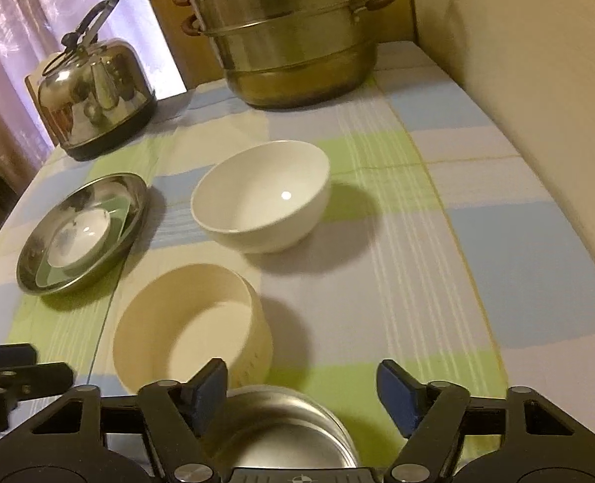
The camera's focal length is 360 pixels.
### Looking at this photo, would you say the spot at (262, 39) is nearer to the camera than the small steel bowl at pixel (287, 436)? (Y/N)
N

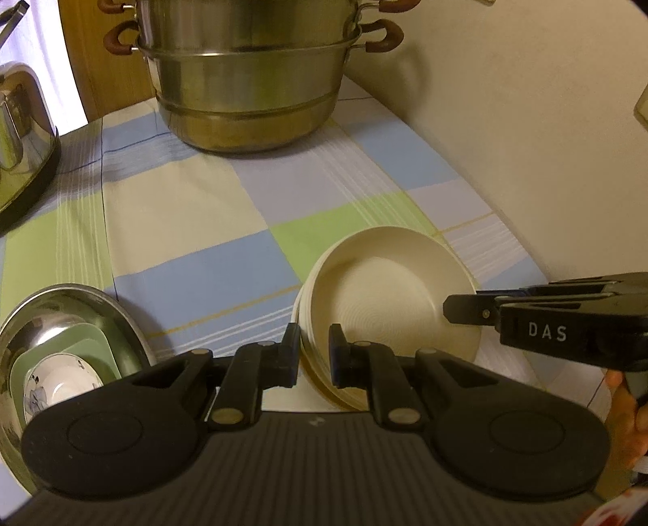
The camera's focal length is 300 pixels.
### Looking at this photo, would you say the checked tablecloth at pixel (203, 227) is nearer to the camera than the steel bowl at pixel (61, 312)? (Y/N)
N

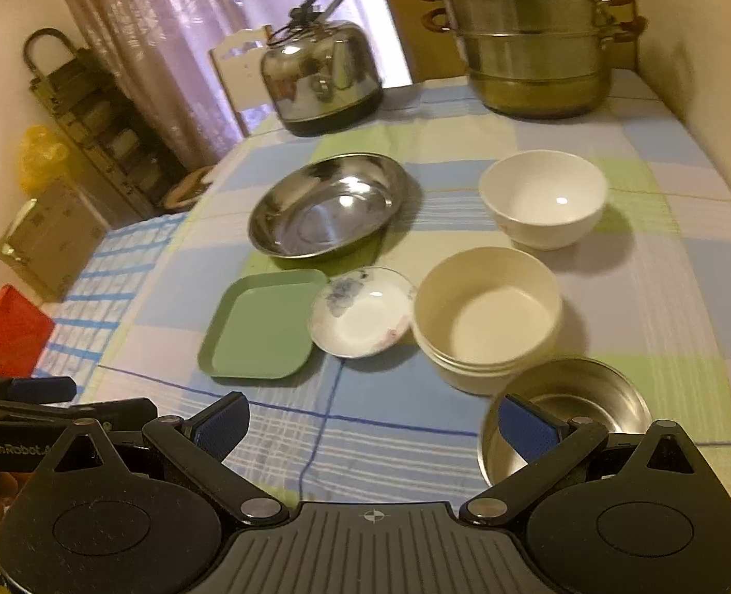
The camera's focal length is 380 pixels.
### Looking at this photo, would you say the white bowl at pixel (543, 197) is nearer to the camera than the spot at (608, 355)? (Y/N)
N

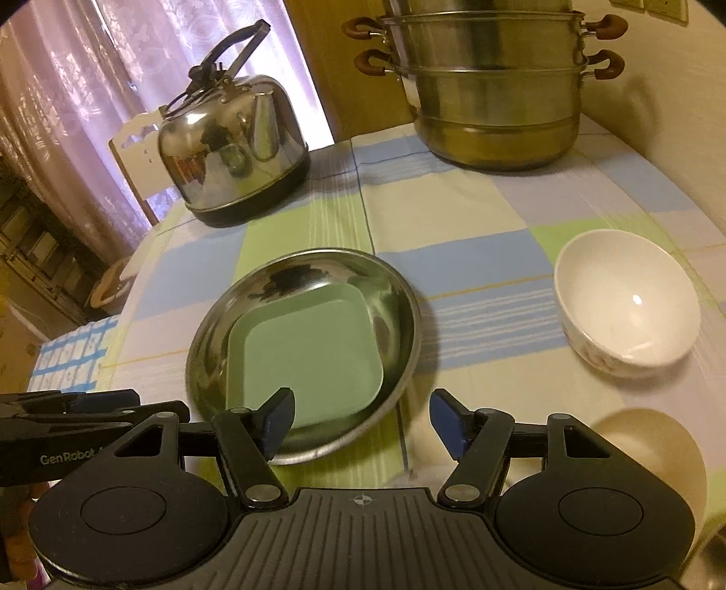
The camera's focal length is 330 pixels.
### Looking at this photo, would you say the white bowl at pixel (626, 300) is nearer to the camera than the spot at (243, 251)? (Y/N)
Y

